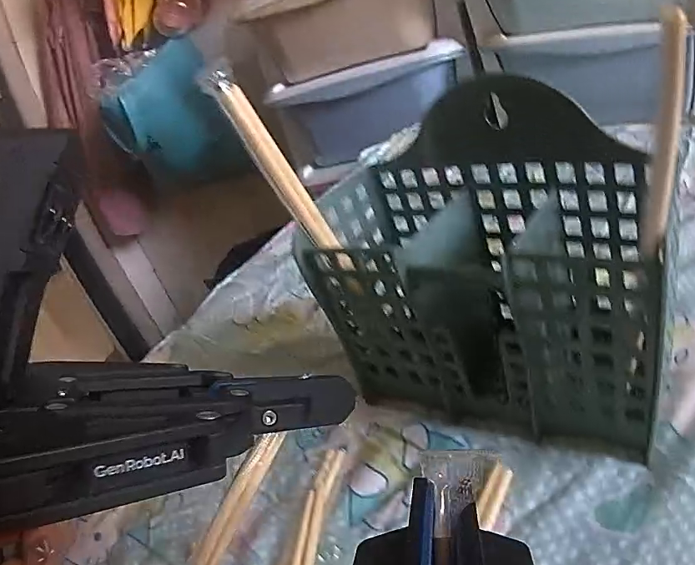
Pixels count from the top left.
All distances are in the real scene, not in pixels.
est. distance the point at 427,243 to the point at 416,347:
54 millimetres
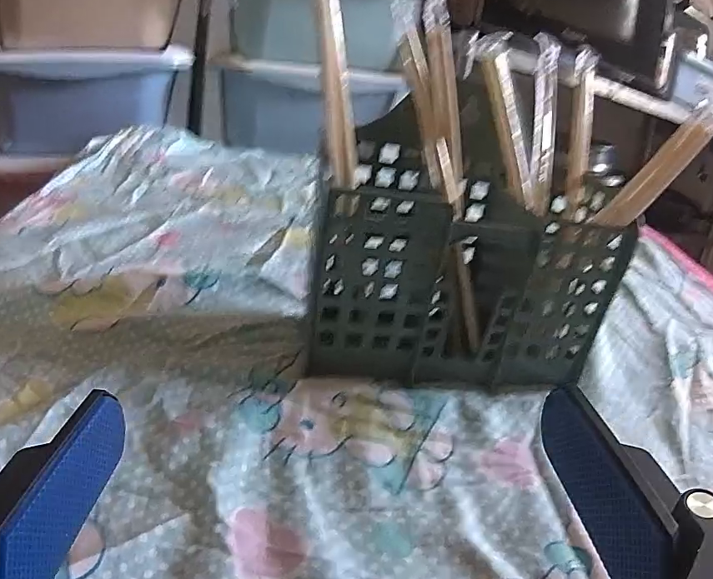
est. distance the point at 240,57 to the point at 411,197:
586 millimetres
